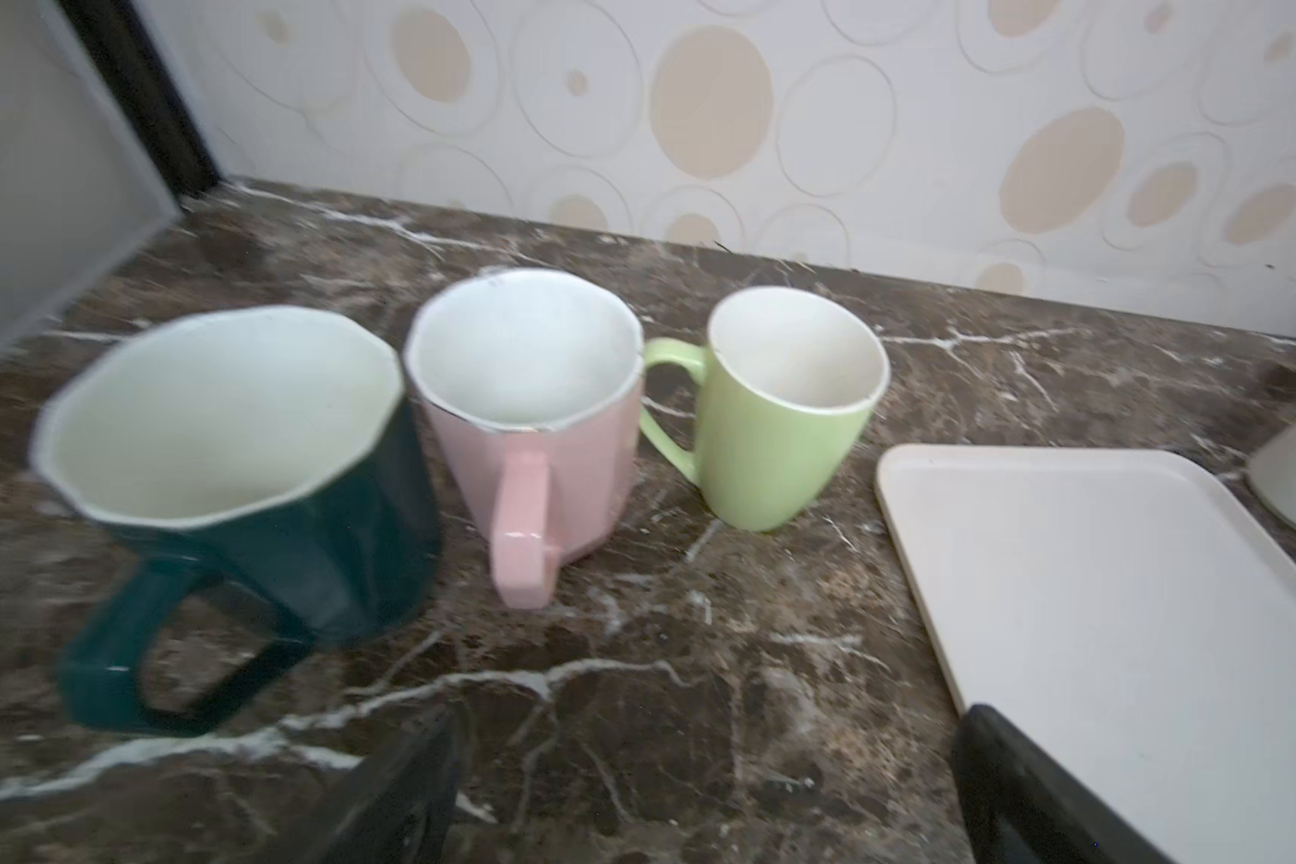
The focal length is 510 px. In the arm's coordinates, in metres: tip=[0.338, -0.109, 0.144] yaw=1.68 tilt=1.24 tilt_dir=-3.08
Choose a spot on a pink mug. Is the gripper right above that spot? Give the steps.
Pink mug: pixel (536, 436)
Going straight down, the gripper lands at: (645, 859)
Error right in the image ≈ -0.051 m
Error up in the image ≈ 0.088 m
Image right, in the arm's axes = (cos(yaw), sin(yaw)) = (cos(1.68), sin(1.68)) = (-0.109, 0.994)
Image up, in the arm's axes = (-sin(yaw), cos(yaw)) = (-0.994, -0.109)
Move = error right × image right + error up × image up = -0.051 × (-0.109, 0.994) + 0.088 × (-0.994, -0.109) = (-0.082, -0.060) m
New position = tip + move = (0.338, -0.109) + (-0.082, -0.060) = (0.256, -0.169) m
Length of the move = √((-0.082)² + (-0.060)²) = 0.102 m
Lined up (within 0.02 m)? 0.102 ≥ 0.02, so no
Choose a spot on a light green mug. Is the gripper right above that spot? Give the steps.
Light green mug: pixel (777, 421)
Going straight down, the gripper lands at: (645, 859)
Error right in the image ≈ 0.037 m
Error up in the image ≈ 0.124 m
Image right, in the arm's axes = (cos(yaw), sin(yaw)) = (cos(1.68), sin(1.68)) = (-0.109, 0.994)
Image up, in the arm's axes = (-sin(yaw), cos(yaw)) = (-0.994, -0.109)
Move = error right × image right + error up × image up = 0.037 × (-0.109, 0.994) + 0.124 × (-0.994, -0.109) = (-0.127, 0.023) m
New position = tip + move = (0.338, -0.109) + (-0.127, 0.023) = (0.211, -0.086) m
Length of the move = √((-0.127)² + 0.023²) = 0.129 m
Lined up (within 0.02 m)? 0.129 ≥ 0.02, so no
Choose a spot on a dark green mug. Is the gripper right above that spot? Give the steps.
Dark green mug: pixel (247, 468)
Going straight down, the gripper lands at: (645, 859)
Error right in the image ≈ -0.162 m
Error up in the image ≈ 0.100 m
Image right, in the arm's axes = (cos(yaw), sin(yaw)) = (cos(1.68), sin(1.68)) = (-0.109, 0.994)
Image up, in the arm's axes = (-sin(yaw), cos(yaw)) = (-0.994, -0.109)
Move = error right × image right + error up × image up = -0.162 × (-0.109, 0.994) + 0.100 × (-0.994, -0.109) = (-0.082, -0.172) m
New position = tip + move = (0.338, -0.109) + (-0.082, -0.172) = (0.256, -0.281) m
Length of the move = √((-0.082)² + (-0.172)²) = 0.191 m
Lined up (within 0.02 m)? 0.191 ≥ 0.02, so no
